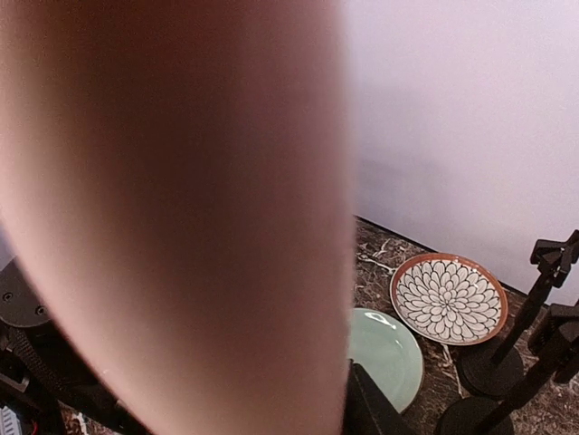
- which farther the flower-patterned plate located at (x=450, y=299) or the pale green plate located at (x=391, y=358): flower-patterned plate
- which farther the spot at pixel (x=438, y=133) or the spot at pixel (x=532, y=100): spot at pixel (x=438, y=133)
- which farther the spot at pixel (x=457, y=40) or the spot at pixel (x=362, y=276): spot at pixel (x=362, y=276)
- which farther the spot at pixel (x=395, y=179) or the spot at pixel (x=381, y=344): spot at pixel (x=395, y=179)
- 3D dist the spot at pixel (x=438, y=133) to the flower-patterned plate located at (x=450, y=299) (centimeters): 29.4
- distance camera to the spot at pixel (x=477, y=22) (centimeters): 35.5
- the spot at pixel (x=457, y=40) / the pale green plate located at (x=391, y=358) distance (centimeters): 50.6
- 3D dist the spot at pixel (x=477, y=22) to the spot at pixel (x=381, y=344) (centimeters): 52.1
